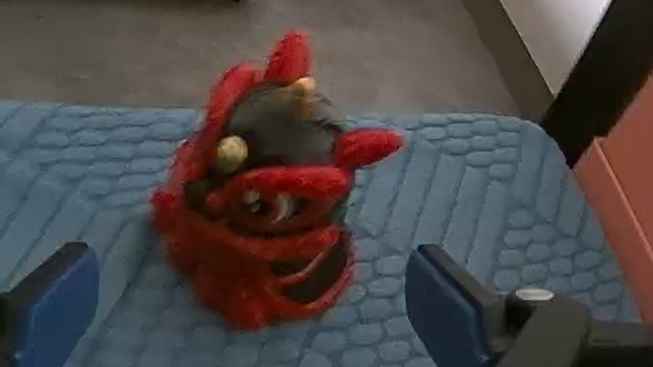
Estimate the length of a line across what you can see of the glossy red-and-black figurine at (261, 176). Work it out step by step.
True size ≈ 5.4 cm
Edge pixels: (190, 137), (343, 222)
Apparent size = √((343 − 190)² + (222 − 137)²) = 175 px
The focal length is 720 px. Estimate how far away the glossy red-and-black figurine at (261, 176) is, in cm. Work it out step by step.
Distance from the camera = focal length × true size / apparent size = 720 × 5.4 / 175 = 22.2 cm
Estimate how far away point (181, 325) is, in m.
0.24
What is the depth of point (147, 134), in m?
0.30
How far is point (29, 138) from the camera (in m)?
0.28
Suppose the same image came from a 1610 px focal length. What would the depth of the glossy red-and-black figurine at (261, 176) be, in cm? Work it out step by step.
Distance from the camera = focal length × true size / apparent size = 1610 × 5.4 / 175 = 49.7 cm
